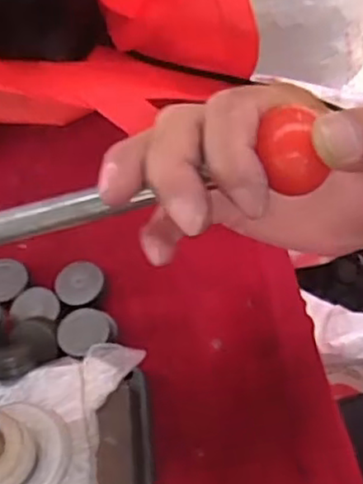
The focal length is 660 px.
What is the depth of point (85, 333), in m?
0.423
